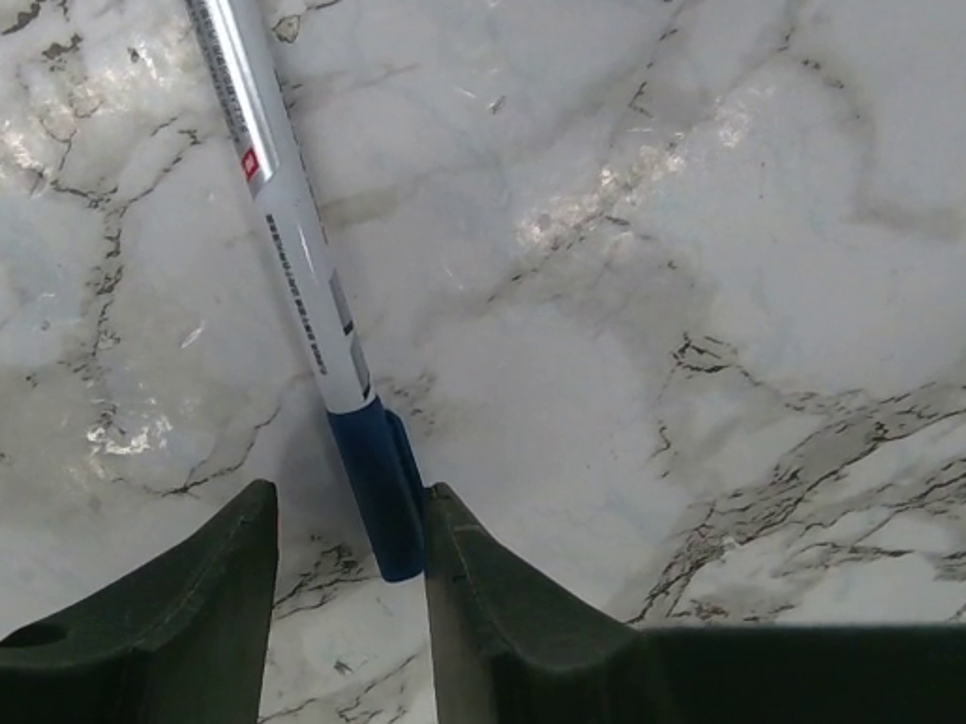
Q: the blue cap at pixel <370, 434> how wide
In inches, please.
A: About 0.6 in across.
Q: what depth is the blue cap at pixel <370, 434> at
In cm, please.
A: Roughly 14.4 cm.
